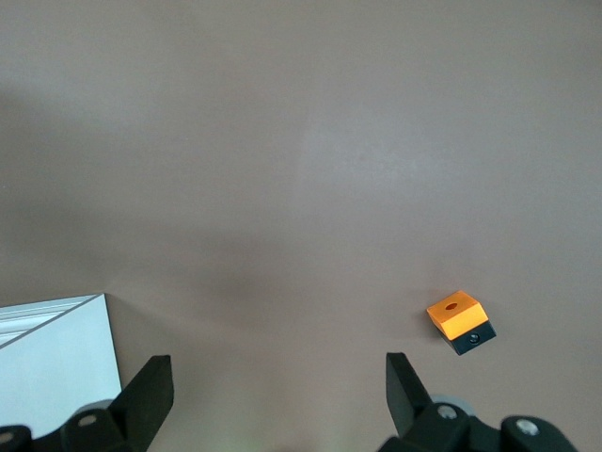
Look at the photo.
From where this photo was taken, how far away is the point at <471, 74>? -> 61 cm
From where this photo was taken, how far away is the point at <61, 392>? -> 51 cm
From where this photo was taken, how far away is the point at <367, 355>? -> 67 cm
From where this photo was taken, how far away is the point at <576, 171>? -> 63 cm
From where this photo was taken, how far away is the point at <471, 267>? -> 65 cm
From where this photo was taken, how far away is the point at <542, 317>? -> 66 cm
